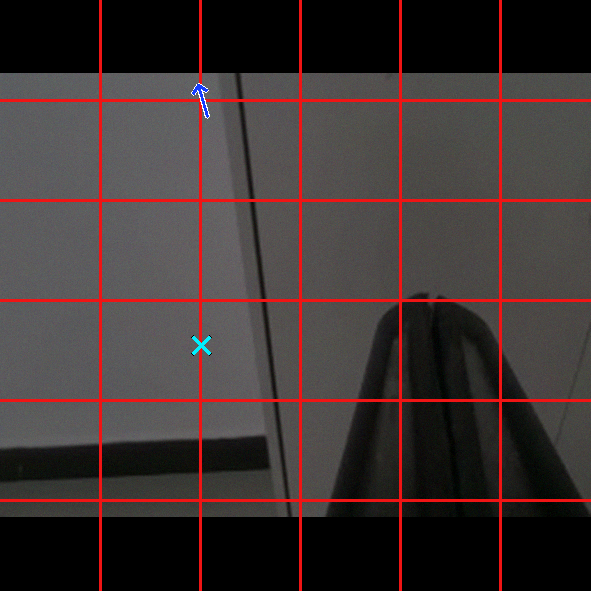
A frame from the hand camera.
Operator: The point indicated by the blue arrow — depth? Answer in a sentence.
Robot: I'd estimate 69.9 centimeters.
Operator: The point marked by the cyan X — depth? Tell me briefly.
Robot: Approximately 90.0 centimeters.
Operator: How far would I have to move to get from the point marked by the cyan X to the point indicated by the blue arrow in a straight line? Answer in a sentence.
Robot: The distance is about 31.7 centimeters.
